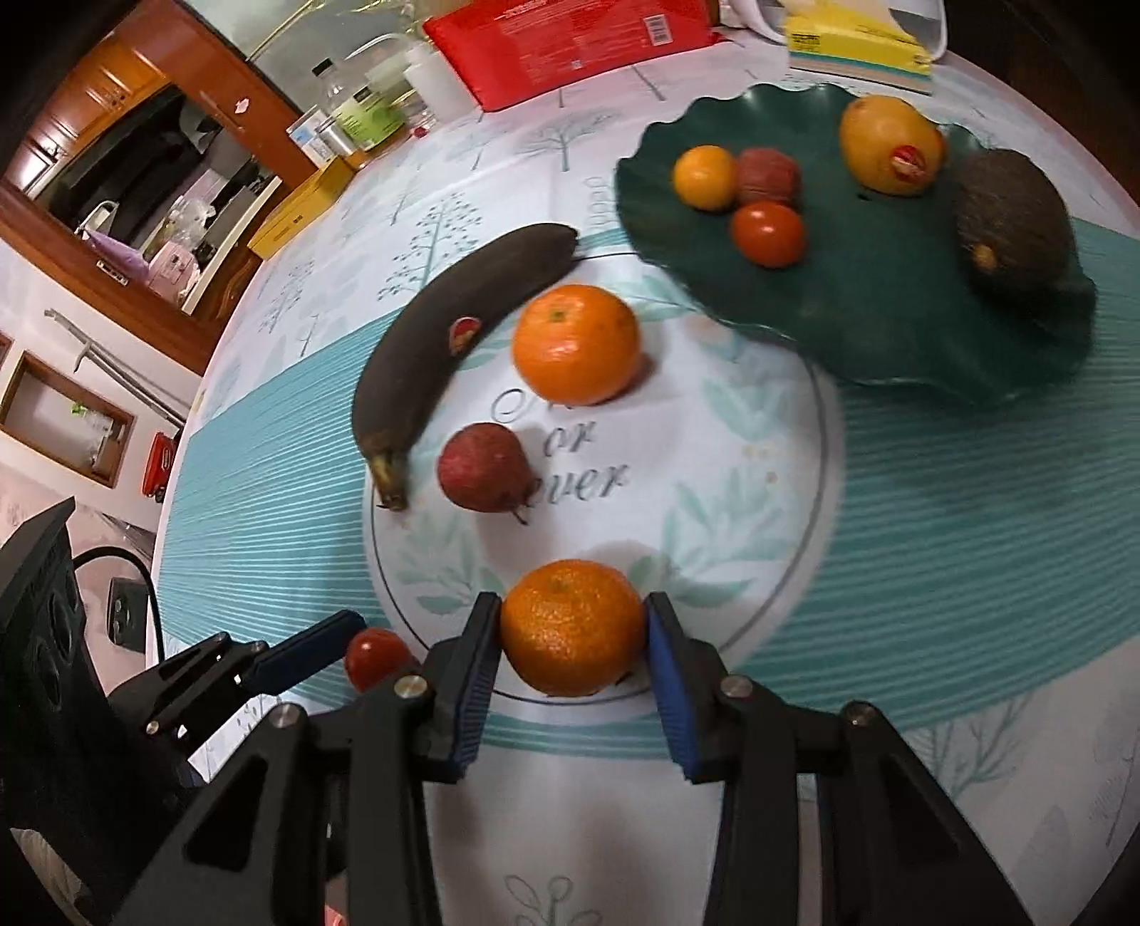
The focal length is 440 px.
Someone directly in front of the camera, looking back at it, wants to face the dark green dish at column 881, row 303. Should they turn left or right?
Left

Measuring x from the photo's centre, increasing to the right, is the dark green dish at column 881, row 303's horizontal error positive or negative?
Positive

